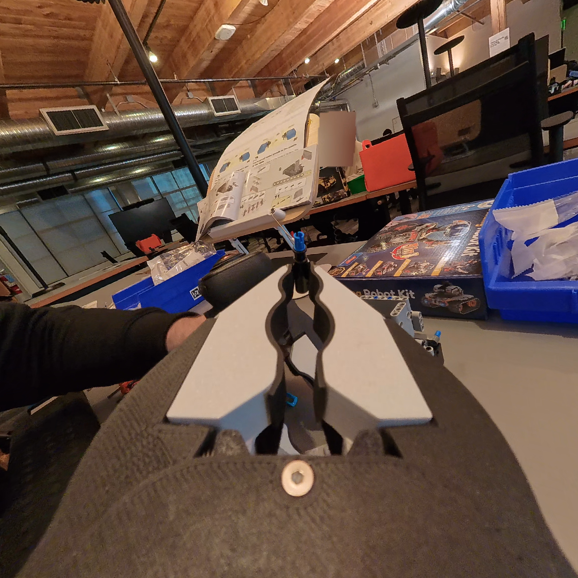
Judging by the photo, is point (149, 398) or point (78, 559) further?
point (149, 398)

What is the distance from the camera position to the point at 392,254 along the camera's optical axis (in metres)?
0.415

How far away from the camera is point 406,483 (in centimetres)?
4.7

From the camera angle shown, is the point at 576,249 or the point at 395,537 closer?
the point at 395,537

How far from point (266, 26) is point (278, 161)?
5.750 m

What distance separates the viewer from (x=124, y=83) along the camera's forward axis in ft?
12.448

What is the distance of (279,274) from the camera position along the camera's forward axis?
0.120m

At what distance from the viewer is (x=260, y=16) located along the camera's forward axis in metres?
4.502

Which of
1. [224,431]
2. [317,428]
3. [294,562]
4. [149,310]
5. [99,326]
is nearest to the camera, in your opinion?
[294,562]

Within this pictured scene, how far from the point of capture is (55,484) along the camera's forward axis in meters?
0.295

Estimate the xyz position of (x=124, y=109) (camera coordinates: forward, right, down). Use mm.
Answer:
(5012, -2903, -3188)

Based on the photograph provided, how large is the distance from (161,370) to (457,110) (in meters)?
1.358

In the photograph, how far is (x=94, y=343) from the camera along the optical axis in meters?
0.298

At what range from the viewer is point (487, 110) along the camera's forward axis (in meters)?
0.974

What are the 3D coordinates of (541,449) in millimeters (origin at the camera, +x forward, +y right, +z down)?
(172, 171, 108)

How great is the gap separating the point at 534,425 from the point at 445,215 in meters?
0.411

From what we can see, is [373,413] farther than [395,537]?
Yes

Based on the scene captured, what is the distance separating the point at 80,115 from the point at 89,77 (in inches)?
28.33

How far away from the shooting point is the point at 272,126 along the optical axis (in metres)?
0.619

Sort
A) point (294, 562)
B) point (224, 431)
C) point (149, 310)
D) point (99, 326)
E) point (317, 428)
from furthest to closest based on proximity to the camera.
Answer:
point (149, 310) → point (99, 326) → point (317, 428) → point (224, 431) → point (294, 562)

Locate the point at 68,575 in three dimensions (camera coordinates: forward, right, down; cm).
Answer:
(4.0, -3.2, 4.1)

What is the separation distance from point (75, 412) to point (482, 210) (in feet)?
2.421

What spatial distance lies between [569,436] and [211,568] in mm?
248
